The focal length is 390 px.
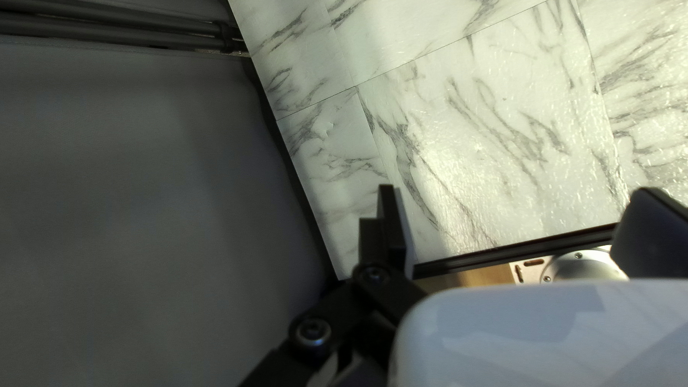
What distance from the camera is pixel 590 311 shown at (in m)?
0.07

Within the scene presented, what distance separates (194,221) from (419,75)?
0.38 metres

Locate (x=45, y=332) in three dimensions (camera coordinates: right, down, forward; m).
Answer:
(-0.260, 0.112, 0.335)

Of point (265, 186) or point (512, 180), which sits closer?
point (512, 180)

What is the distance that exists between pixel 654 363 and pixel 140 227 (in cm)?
46.6

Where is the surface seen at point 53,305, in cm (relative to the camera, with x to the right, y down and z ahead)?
(-26.1, 9.1, 34.5)

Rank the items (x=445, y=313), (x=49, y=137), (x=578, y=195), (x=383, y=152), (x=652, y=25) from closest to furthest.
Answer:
(x=445, y=313), (x=49, y=137), (x=652, y=25), (x=578, y=195), (x=383, y=152)

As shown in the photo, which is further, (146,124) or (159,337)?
(146,124)

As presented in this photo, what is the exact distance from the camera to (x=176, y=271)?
0.46 meters

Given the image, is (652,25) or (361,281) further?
(652,25)

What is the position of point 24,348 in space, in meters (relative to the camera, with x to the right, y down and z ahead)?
(-0.266, 0.120, 0.320)

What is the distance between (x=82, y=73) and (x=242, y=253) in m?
0.29

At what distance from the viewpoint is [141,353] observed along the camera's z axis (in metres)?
0.40

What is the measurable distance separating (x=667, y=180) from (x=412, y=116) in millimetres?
338

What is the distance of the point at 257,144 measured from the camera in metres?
0.65

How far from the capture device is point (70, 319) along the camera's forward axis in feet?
1.16

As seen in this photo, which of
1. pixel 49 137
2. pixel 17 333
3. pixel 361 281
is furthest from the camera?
pixel 49 137

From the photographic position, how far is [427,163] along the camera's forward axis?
60.0cm

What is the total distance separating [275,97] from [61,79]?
1.037 ft

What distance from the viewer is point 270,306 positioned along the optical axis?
0.57m

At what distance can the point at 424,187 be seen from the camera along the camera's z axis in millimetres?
613

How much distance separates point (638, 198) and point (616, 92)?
448mm

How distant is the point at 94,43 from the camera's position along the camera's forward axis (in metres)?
0.45
